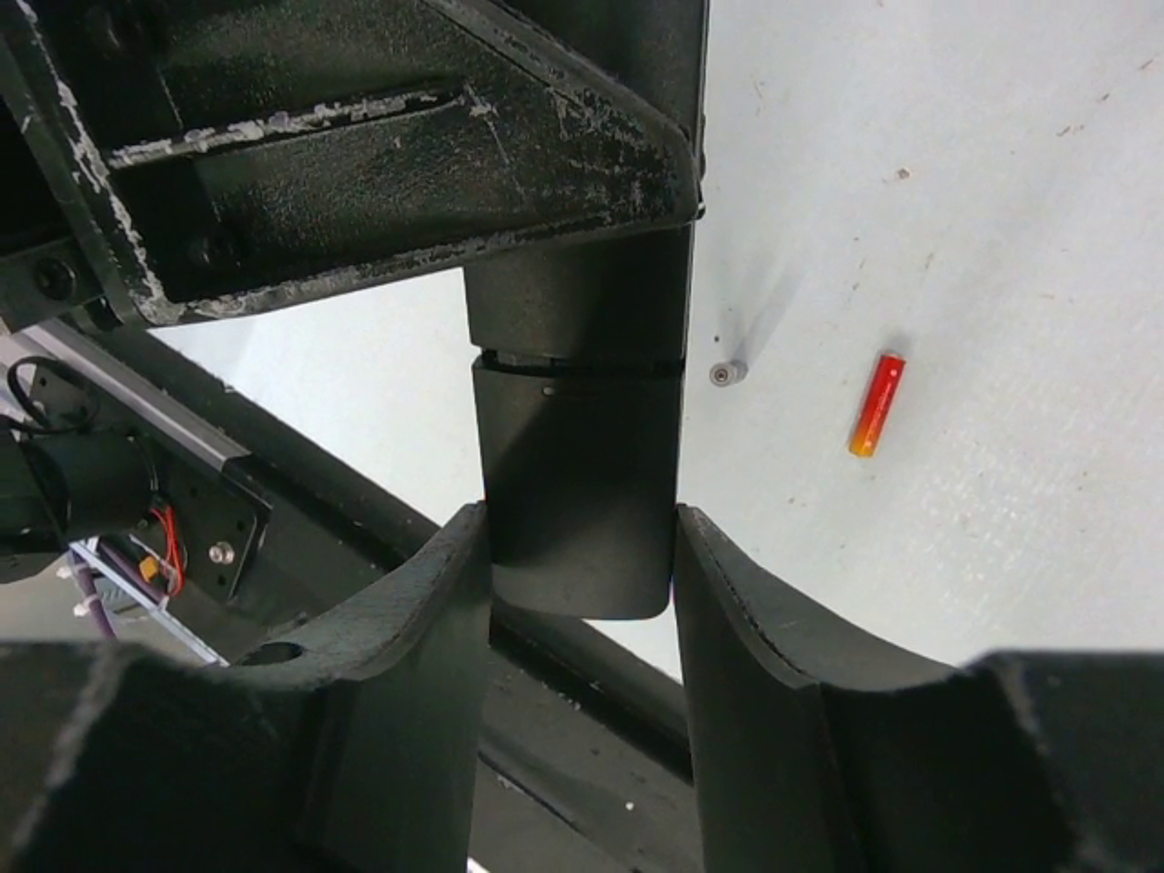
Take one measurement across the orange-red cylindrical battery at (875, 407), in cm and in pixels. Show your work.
Actual size ≈ 4.5 cm
Opposite edges: (858, 456), (895, 351)
Size in pixels = sqrt((895 - 858)^2 + (456 - 351)^2) = 111 px
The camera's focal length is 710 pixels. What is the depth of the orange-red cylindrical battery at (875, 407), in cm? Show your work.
Distance from the camera = focal length * actual size / size in pixels = 710 * 4.5 / 111 = 28.8 cm
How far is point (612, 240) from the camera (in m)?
0.115
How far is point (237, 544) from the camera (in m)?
0.417
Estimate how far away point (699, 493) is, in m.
0.331
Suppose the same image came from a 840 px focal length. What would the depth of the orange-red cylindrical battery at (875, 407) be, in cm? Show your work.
Distance from the camera = focal length * actual size / size in pixels = 840 * 4.5 / 111 = 34.1 cm
